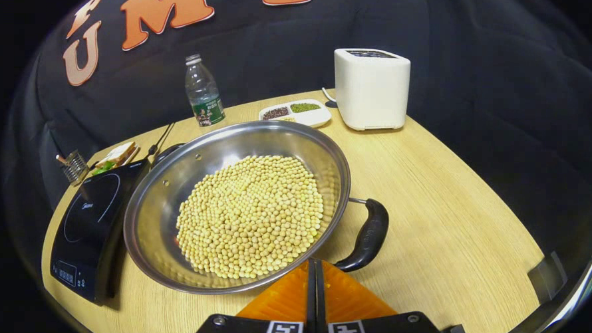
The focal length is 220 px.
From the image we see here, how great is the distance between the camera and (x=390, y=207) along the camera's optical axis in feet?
0.791

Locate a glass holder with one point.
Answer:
[72, 167]

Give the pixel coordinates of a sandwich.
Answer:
[115, 156]

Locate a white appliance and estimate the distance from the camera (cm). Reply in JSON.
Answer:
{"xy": [372, 88], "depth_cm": 32.6}

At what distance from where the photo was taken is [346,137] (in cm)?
38.9

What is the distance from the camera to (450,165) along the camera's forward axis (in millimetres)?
281

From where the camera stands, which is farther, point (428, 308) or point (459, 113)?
point (459, 113)

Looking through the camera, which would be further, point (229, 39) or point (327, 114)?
point (229, 39)

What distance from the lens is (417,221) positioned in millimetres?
215

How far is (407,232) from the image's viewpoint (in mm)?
206

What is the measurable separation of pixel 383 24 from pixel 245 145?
2.271 ft

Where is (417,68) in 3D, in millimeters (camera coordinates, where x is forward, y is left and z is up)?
(631, -447, 427)

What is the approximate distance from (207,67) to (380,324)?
78.6cm

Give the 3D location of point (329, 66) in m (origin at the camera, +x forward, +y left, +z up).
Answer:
(0.664, -0.110, 0.399)

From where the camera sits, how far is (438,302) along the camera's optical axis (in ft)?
0.418

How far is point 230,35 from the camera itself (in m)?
0.549

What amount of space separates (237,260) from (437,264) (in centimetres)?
21.1

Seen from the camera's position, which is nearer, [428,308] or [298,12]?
[428,308]

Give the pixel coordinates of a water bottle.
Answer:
(202,91)

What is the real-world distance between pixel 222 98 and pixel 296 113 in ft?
1.204

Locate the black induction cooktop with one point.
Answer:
[86,221]

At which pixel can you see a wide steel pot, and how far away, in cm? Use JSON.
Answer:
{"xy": [166, 194], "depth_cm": 26.8}

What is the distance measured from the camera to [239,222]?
0.236m
